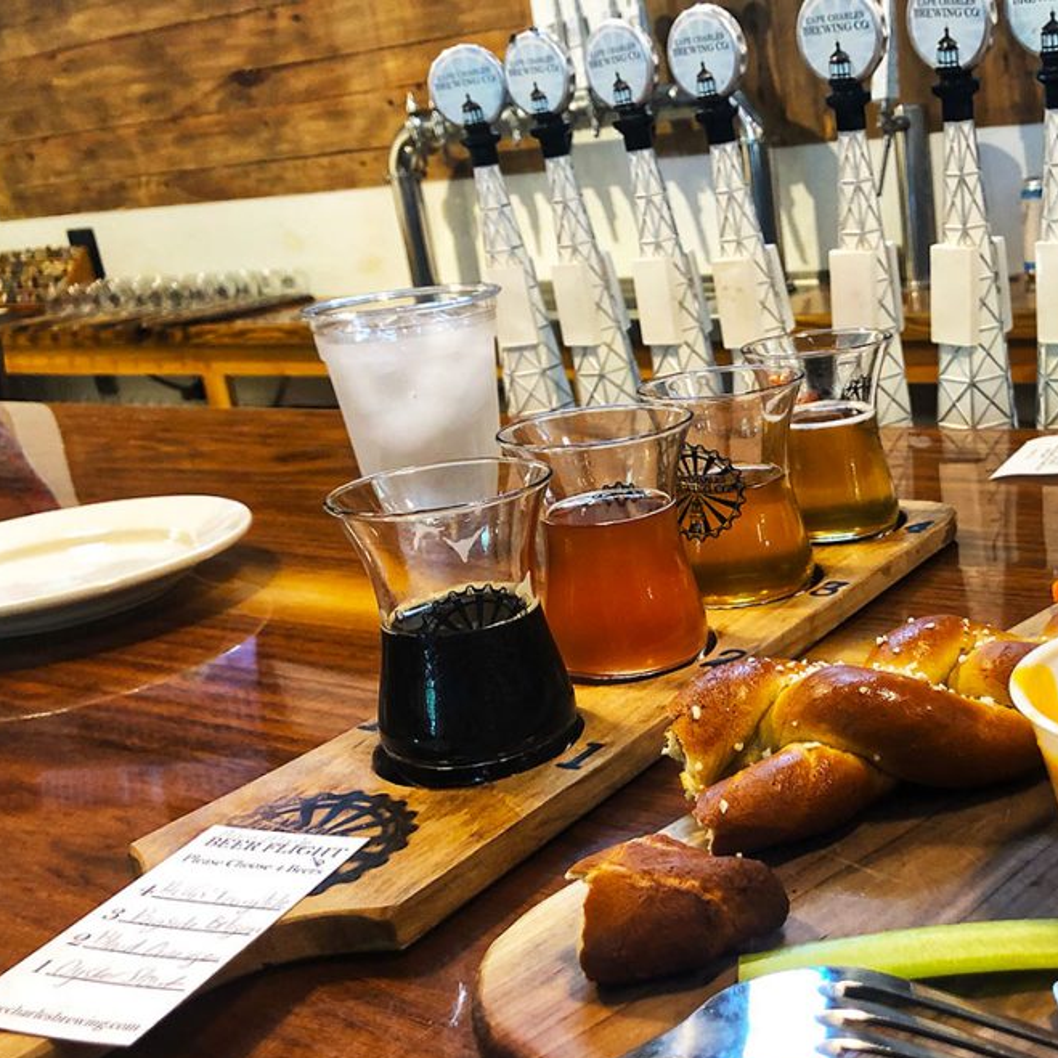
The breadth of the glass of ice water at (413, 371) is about 3.3 inches.
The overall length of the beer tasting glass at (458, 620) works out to 3.8 inches.
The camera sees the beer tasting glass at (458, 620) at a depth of 22.4 inches.
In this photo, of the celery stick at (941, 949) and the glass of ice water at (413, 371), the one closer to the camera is the celery stick.
